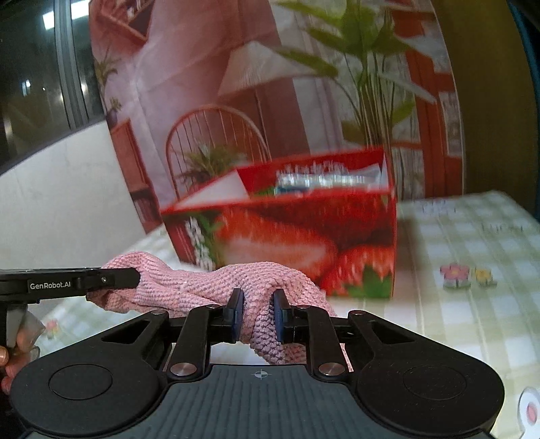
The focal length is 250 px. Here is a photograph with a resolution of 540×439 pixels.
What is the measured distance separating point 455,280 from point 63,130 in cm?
160.1

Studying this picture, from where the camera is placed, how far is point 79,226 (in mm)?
1011

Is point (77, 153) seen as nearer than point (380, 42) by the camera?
No

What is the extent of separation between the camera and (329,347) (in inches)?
2.59

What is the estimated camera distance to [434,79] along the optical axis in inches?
14.28

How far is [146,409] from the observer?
1.57 inches

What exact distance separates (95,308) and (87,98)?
126.2 centimetres

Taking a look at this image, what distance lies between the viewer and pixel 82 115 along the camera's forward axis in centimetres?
101.6

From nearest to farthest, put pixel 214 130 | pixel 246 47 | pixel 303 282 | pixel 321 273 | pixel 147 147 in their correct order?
pixel 303 282 < pixel 321 273 < pixel 246 47 < pixel 214 130 < pixel 147 147

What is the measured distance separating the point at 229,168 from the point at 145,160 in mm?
399

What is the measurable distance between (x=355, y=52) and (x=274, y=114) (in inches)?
10.29

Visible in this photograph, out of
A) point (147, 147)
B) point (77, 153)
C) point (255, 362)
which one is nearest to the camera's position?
point (255, 362)

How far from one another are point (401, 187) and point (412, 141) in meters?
0.115

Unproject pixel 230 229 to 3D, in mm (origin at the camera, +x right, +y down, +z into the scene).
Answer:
(-33, -7, 297)

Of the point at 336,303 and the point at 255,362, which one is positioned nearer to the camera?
the point at 255,362

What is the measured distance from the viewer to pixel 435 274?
10.03 inches

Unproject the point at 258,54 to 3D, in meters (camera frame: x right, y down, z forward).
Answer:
(0.002, -0.456, 0.519)

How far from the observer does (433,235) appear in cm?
32.5

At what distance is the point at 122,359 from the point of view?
0.055m

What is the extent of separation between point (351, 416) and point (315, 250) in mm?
223

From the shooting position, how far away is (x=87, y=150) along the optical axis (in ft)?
3.196

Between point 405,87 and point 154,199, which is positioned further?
point 154,199

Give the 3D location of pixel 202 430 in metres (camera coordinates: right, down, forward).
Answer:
(-0.011, 0.038, 0.037)
